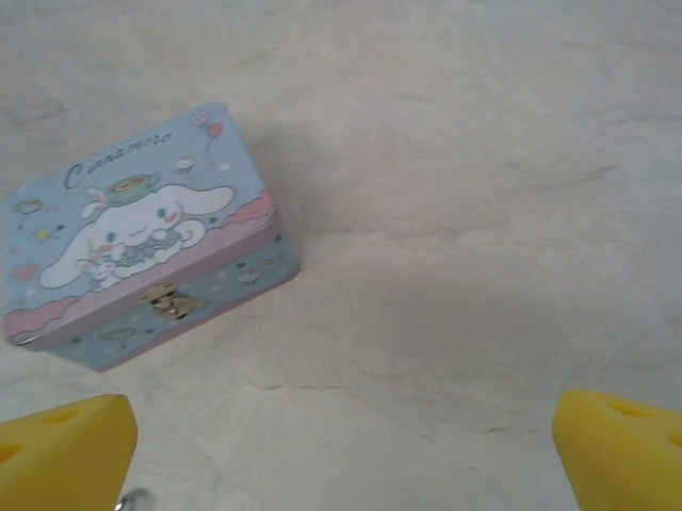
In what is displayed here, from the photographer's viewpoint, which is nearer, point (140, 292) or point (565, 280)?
point (140, 292)

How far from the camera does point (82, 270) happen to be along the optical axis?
0.826 ft

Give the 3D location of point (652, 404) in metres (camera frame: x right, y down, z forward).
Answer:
(0.182, 0.085, 0.238)

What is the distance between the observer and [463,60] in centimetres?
40.6

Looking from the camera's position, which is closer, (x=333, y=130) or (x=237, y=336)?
(x=237, y=336)

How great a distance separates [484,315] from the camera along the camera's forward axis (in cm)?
27.8

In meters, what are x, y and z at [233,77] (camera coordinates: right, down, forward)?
(-0.109, -0.193, 0.446)

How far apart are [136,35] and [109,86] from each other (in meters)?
0.094

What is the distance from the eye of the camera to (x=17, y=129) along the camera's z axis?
1.502ft

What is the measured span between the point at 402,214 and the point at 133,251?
192mm

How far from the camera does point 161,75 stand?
1.536 feet

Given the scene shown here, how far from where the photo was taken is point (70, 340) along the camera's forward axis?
0.823 ft

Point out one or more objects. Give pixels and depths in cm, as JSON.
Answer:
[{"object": "tin", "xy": [140, 235], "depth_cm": 25.8}]

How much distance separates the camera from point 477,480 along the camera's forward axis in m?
0.233

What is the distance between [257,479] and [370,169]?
24.5 centimetres

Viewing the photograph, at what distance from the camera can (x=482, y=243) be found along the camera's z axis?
305 mm

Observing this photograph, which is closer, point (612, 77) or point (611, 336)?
point (611, 336)

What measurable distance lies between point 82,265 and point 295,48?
0.327 m
